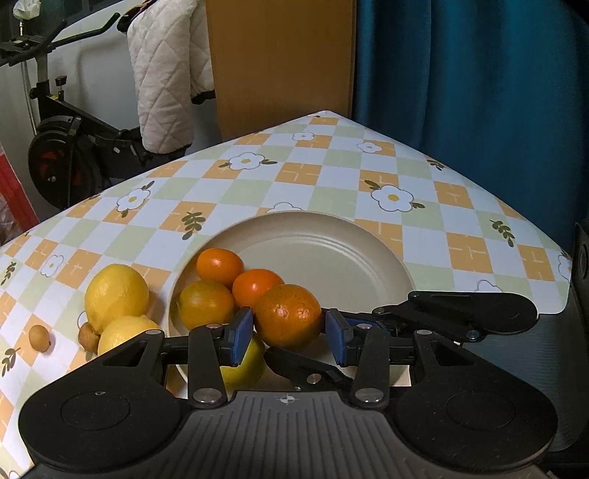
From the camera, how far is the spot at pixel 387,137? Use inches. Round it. Around 18 in.
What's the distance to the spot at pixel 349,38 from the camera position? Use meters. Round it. About 0.45 m from the camera.
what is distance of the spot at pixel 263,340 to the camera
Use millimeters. Roughly 152 mm.
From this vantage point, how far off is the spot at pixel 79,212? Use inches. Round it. Roughly 14 in from the viewpoint.
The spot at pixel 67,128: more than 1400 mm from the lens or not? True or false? false
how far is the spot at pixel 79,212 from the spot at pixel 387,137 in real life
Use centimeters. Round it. Around 55 cm.
